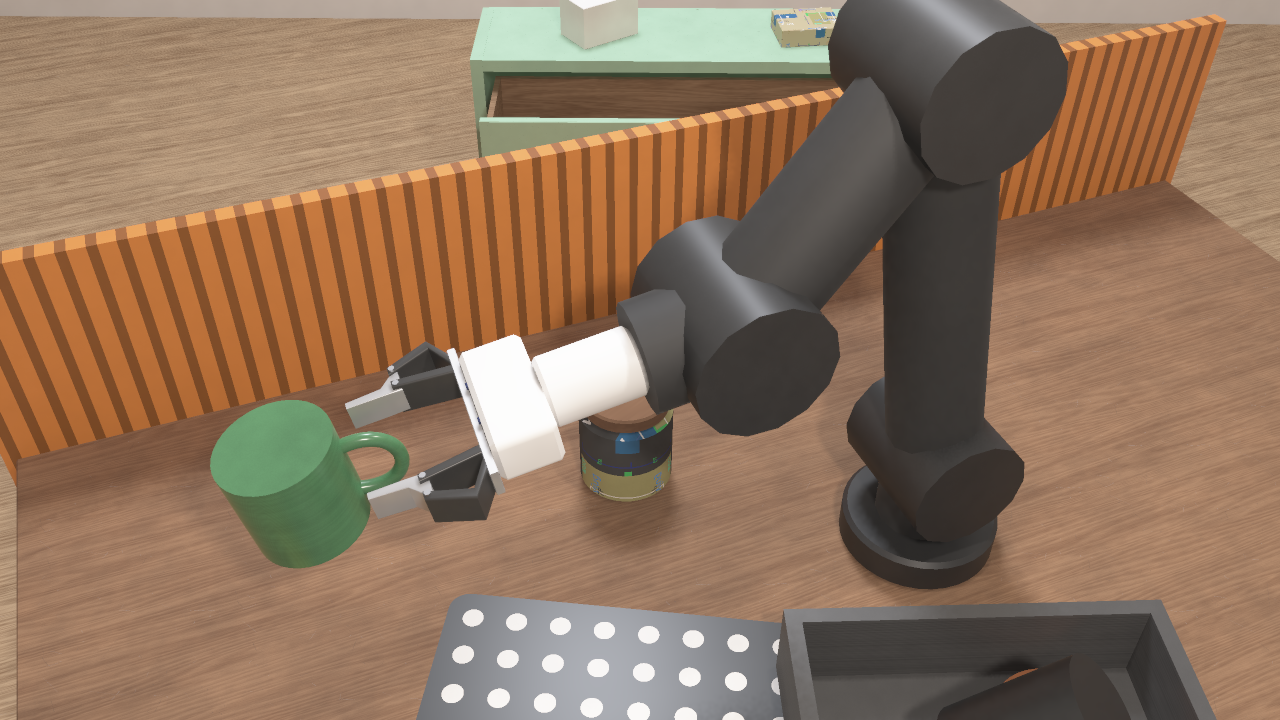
The distance from the camera to the mug at (299,481) is seventy-two centimetres.
From the mug at (299,481) to the point at (967,573) it is fifty-nine centimetres.
Seen from the camera, the jar at (626,451) lies at a depth of one hundred six centimetres.
The distance from the camera to the point at (595,619) is one hundred one centimetres.
The point at (902,663) appears at a camera distance of ninety-five centimetres.
Straight-line distance, the jar at (626,451) to the point at (595,619): fifteen centimetres.
